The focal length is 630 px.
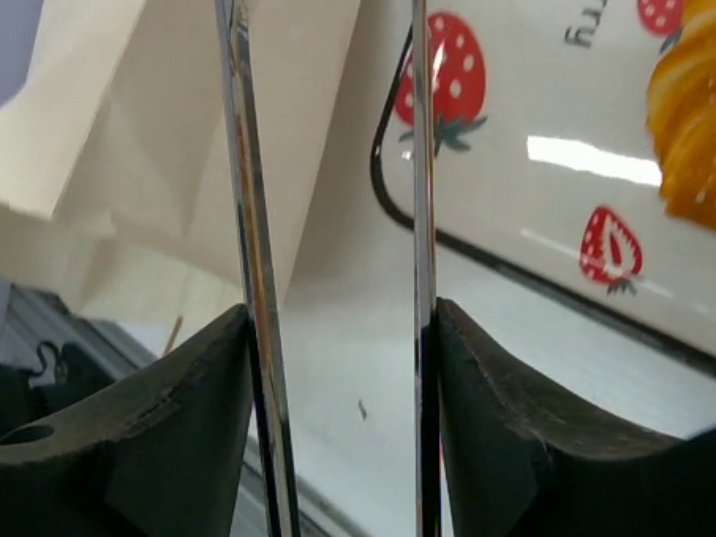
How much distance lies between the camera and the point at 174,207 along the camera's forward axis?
0.899ft

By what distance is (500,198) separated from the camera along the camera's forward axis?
1.128 ft

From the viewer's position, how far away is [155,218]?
0.270m

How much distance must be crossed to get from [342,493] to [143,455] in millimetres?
375

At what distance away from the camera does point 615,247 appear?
0.986 feet

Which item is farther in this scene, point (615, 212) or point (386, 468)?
point (386, 468)

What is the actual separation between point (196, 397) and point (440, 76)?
0.314 meters

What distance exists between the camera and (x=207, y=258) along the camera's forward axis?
286 mm

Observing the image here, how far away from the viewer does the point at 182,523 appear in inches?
3.56

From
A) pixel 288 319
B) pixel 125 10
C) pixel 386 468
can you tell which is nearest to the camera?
pixel 125 10

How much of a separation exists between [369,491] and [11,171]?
0.285m

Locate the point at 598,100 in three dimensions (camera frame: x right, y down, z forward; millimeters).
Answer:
(121, -84, 306)

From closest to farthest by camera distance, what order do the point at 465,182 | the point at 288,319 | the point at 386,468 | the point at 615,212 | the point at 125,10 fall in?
the point at 125,10 < the point at 615,212 < the point at 465,182 < the point at 386,468 < the point at 288,319

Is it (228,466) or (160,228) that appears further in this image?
(160,228)

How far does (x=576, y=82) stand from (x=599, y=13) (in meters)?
0.036

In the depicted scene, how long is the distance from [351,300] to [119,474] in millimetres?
354

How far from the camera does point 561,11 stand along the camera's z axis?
31.9 cm

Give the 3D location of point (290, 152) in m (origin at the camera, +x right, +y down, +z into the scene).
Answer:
(-0.036, -0.061, 0.328)

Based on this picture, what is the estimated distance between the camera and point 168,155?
0.886 feet

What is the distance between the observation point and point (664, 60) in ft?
0.827

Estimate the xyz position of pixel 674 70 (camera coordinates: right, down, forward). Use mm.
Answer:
(130, -81, 248)

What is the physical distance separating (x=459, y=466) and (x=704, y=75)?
209 millimetres

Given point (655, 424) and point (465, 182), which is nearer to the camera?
point (655, 424)
